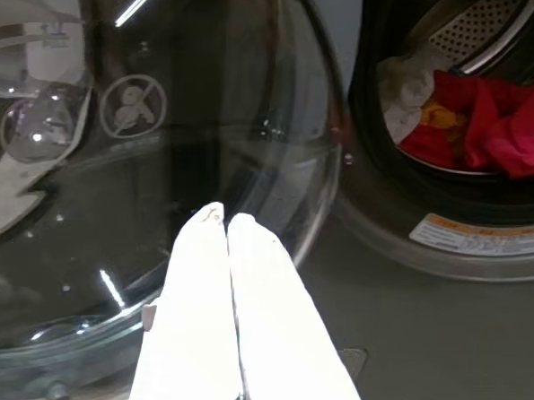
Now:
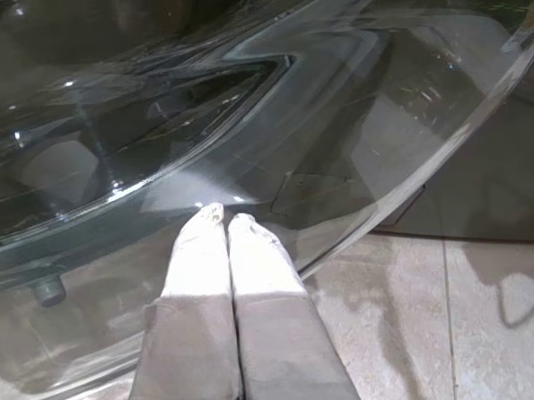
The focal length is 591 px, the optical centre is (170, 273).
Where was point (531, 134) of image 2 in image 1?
[436, 301]
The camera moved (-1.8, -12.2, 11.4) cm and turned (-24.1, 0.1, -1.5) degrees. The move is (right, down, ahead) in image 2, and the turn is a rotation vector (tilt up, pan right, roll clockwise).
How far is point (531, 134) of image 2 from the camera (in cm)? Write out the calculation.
Same point in image 1: (436, 301)
Lens distortion: small
Without the rotation = (436, 301) rotated by (24.1, -0.1, 1.5) degrees = (456, 49)
Parallax in y = 49 - 134 = -85 px
Pixels from centre = 49 - 273 = -224 px
Depth = (focal length · move down - pixels from centre · move ahead) / parallax = (591 · (-12.2) - (-224) · 11.4) / (-85) = (-7210.2 - (-2553.6)) / (-85) = -4656.6 / (-85) = 54.8 cm
